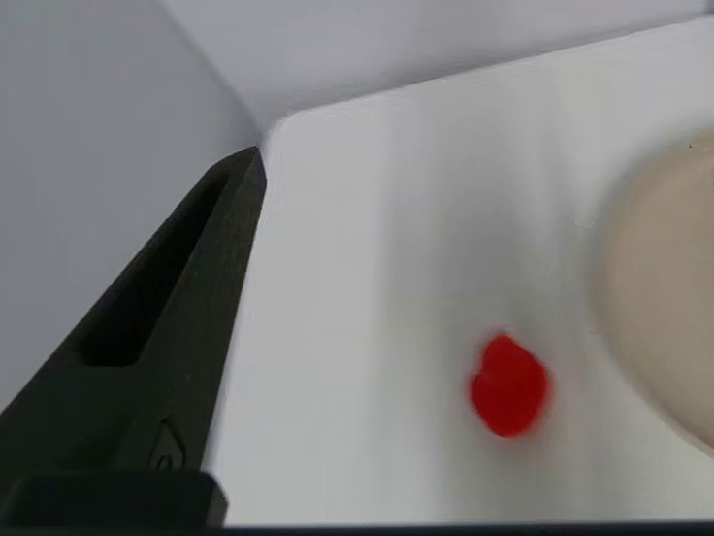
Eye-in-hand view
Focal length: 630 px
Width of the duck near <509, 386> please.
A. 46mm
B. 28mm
A. 46mm
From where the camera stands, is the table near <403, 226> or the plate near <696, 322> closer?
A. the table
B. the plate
B. the plate
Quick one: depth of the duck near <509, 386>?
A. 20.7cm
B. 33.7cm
B. 33.7cm
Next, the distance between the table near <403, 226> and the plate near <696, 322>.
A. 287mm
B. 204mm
B. 204mm
